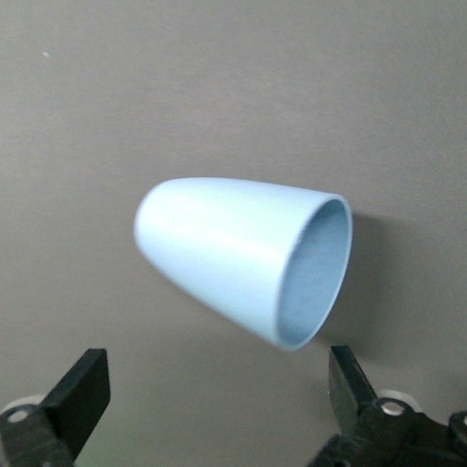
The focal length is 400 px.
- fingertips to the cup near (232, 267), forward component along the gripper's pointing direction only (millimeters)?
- 16 millimeters
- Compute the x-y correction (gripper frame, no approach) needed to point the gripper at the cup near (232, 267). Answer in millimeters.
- right by 5 millimeters and up by 42 millimeters
